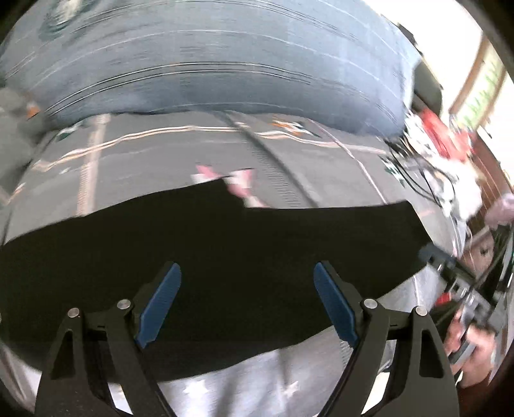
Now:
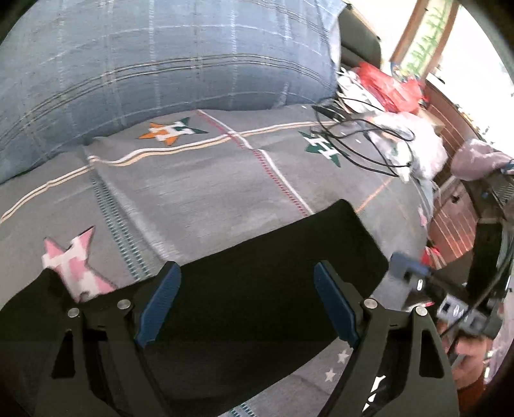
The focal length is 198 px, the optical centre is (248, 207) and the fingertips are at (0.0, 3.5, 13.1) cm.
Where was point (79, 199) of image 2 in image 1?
[232, 147]
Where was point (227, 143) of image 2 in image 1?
[337, 149]
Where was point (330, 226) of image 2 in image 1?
[398, 217]
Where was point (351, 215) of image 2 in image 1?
[413, 213]
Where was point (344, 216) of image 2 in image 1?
[408, 212]
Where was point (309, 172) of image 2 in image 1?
[387, 184]
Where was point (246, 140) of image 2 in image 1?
[349, 151]
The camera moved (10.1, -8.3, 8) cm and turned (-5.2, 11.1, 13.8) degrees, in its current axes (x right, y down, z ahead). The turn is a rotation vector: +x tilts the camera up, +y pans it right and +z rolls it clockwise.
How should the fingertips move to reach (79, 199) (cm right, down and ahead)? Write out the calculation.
Same point in image 1: (232, 147)
Lens distortion: too large to triangulate
Depth by eye ≈ 16.7 cm
Right of the camera ≈ -19.6 cm
Down from the camera ≈ -0.8 cm
Offset = (right, down, depth) − fingertips = (-19.6, -0.8, 16.7) − (0.0, 3.5, 13.1) = (-19.6, -4.3, 3.6) cm
Between the fingers? no
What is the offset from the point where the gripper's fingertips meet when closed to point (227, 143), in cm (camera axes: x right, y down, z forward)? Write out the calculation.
Same point in image 1: (337, 149)
Lens distortion: too large to triangulate
Depth by eye ≈ 28.4 cm
Right of the camera ≈ -3.2 cm
Down from the camera ≈ -9.5 cm
Offset = (right, down, depth) − fingertips = (-3.2, -9.5, 28.4) − (0.0, 3.5, 13.1) = (-3.2, -13.0, 15.3) cm
Between the fingers? no
